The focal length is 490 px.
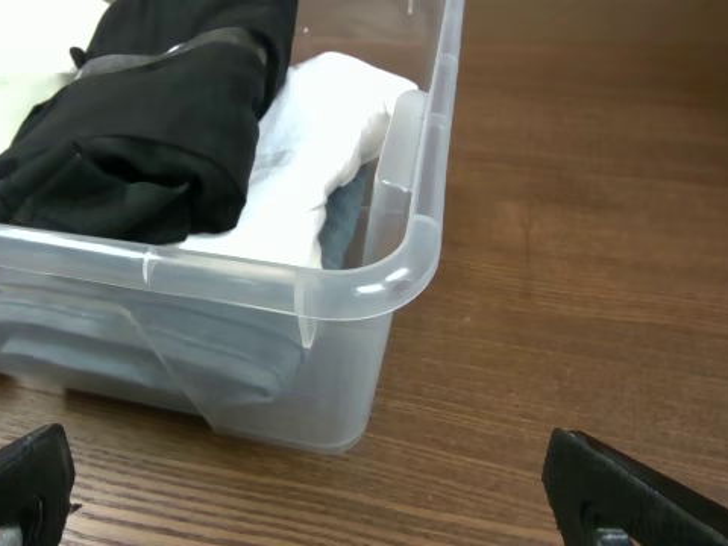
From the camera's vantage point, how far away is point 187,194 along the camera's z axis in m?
0.181

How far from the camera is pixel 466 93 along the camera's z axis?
46.2cm

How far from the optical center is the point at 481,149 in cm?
39.9

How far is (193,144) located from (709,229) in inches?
12.90

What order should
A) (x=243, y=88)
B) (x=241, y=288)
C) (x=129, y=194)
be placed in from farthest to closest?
(x=243, y=88)
(x=129, y=194)
(x=241, y=288)

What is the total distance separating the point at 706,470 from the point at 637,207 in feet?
0.606

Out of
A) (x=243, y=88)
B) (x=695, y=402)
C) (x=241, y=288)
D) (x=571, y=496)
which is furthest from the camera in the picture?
(x=695, y=402)

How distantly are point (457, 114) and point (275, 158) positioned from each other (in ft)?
0.829

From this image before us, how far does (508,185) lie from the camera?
14.42 inches

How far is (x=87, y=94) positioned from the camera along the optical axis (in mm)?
196

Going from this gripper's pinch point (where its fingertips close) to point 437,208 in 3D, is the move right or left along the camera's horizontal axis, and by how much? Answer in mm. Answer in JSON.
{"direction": "right", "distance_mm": 29}

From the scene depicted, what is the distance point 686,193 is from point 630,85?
163 millimetres

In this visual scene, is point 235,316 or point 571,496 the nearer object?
point 571,496

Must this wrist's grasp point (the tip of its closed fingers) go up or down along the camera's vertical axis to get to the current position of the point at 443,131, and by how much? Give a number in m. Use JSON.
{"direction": "up", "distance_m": 0.084}

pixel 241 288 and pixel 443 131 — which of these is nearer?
pixel 241 288

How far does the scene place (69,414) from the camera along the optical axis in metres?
0.232

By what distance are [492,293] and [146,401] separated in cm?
19.8

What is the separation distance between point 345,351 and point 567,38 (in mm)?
518

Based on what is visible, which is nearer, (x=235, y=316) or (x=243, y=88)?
(x=235, y=316)

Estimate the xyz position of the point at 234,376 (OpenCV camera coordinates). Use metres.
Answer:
(-0.047, 0.038, 0.175)

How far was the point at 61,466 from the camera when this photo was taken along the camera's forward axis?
0.086 metres

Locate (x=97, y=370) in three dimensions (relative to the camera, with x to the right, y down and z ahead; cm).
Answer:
(-11.6, 4.3, 20.4)

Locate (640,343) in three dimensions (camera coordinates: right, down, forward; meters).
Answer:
(0.146, 0.037, 0.273)

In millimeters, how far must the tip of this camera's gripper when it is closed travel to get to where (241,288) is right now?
48

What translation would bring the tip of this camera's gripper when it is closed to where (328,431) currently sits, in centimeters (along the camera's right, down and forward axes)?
(-0.7, 3.2, 11.2)

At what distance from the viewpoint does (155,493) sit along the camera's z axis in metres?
0.209

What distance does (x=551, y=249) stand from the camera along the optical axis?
0.322 metres
